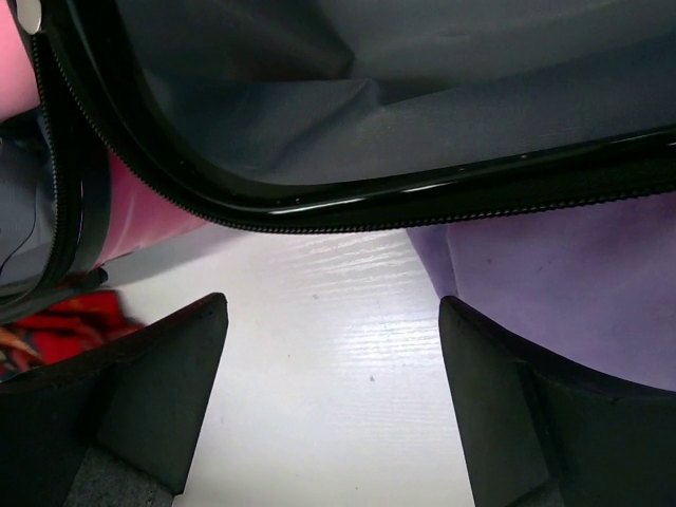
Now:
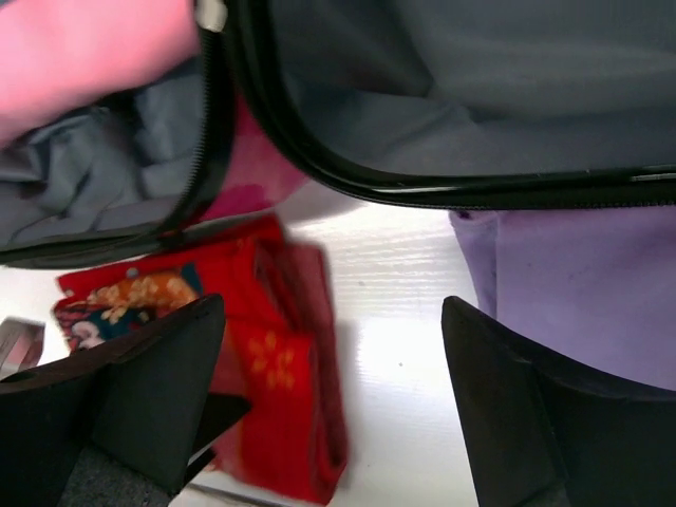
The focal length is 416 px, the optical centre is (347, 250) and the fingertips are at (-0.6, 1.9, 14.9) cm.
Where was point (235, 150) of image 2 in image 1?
[112, 180]
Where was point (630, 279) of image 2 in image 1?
[607, 265]
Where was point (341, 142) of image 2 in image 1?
[229, 152]
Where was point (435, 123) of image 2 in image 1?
[343, 109]
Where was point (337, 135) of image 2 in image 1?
[224, 144]
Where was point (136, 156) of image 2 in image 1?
[43, 189]
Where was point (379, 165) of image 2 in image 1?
[274, 176]
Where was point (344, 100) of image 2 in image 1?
[239, 97]
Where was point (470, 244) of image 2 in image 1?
[422, 241]
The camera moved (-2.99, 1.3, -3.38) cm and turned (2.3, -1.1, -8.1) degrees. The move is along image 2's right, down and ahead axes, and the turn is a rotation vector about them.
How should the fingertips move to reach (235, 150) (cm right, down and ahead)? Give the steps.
Match in image 1: (112, 180)
Lens distortion: small
Without the rotation = (112, 180) rotated by (-2.3, 1.1, 8.1) degrees = (135, 166)
Disparity in x = 135 - 235 = -100 px
Pixels from centre = 135 - 347 = -212 px
Depth = (focal length × move right - pixels from centre × move ahead) / disparity = (416 × (-2.99) - (-212) × (-3.38)) / (-100) = (-1243.84 - 716.56) / (-100) = -1960.4 / (-100) = 19.6 cm
Right of the camera = (x - centre x) × depth / focal length = (235 - 347) × 19.6 / 416 = -5.3 cm
Down from the camera = (y - centre y) × depth / focal length = (150 - 250) × 19.6 / 416 = -4.7 cm
From the fingertips = (right, down, depth) - fingertips = (-5.3, -4.7, 19.6) - (-0.6, 1.9, 14.9) = (-4.7, -6.6, 4.7) cm
Between the fingers? no
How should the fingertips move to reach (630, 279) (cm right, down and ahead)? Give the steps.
Match in image 1: (607, 265)
Lens distortion: small
Without the rotation = (607, 265) rotated by (-2.3, 1.1, 8.1) degrees = (613, 320)
Disparity in y = 320 - 279 = 41 px
Pixels from centre = 320 - 250 = 70 px
Depth = (focal length × move down - pixels from centre × move ahead) / disparity = (416 × 1.3 - 70 × (-3.38)) / 41 = (540.8 - (-236.6)) / 41 = 777.4 / 41 = 19.0 cm
Right of the camera ≈ 13.1 cm
Down from the camera ≈ 1.3 cm
From the fingertips = (right, down, depth) - fingertips = (13.1, 1.3, 19.0) - (-0.6, 1.9, 14.9) = (13.7, -0.6, 4.1) cm
Between the fingers? no
